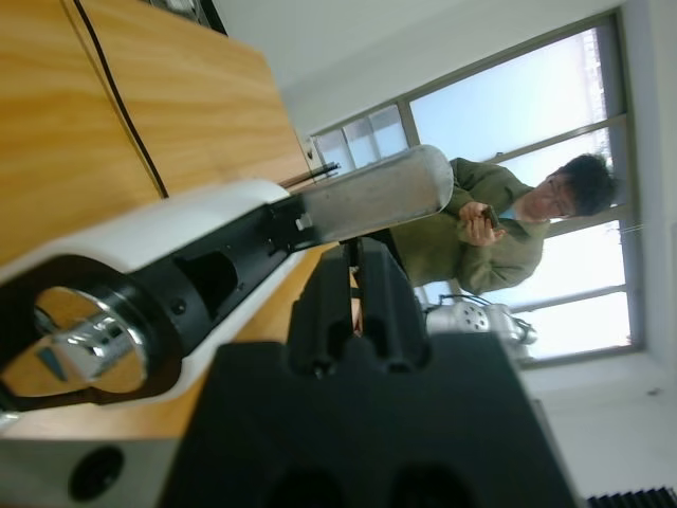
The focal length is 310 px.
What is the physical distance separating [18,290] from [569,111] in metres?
2.71

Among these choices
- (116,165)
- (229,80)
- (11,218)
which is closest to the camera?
(11,218)

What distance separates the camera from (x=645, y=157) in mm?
1826

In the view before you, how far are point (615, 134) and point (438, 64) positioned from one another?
1235 mm

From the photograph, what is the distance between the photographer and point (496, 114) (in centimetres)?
214.3

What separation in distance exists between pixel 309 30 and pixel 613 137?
208.8 centimetres

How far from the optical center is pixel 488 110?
214.5 cm

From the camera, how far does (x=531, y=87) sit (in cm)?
202.7

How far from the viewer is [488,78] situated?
2.06 meters

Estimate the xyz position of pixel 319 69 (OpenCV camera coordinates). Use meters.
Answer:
(-0.172, -1.385, 2.117)

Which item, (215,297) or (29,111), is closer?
(215,297)

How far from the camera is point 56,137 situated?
32.0 cm

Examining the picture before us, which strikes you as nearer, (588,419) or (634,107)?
(634,107)

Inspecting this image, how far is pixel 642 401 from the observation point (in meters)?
2.21

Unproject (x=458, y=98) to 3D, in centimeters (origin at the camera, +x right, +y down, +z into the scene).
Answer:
(77.7, -120.5, 215.3)

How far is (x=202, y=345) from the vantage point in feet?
0.57

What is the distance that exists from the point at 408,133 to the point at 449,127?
0.28 meters

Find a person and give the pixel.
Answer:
[481, 227]
